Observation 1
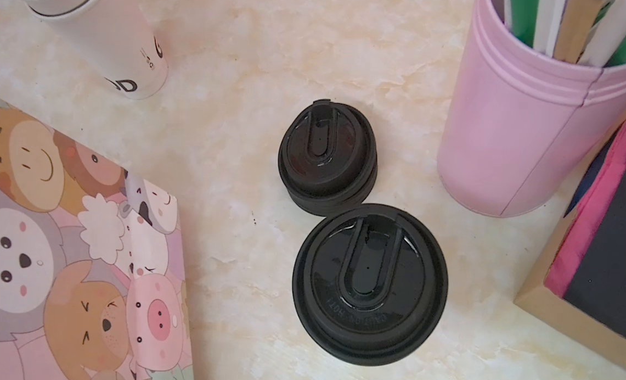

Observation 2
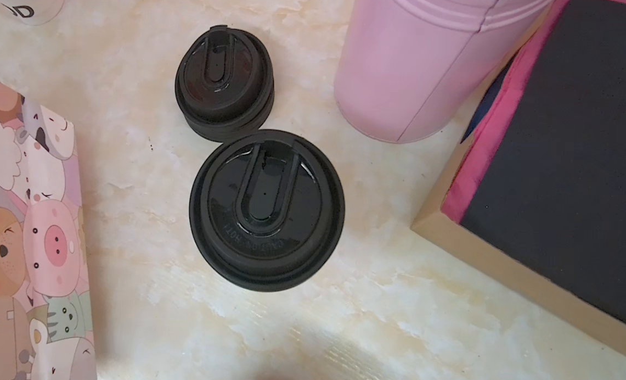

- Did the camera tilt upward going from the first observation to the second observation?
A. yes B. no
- B
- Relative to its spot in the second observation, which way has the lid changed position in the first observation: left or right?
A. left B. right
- B
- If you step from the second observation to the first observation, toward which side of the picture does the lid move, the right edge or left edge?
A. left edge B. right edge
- B
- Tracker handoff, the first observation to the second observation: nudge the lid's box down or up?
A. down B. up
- B
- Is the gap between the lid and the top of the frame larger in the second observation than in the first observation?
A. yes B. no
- B
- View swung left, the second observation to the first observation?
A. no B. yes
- B
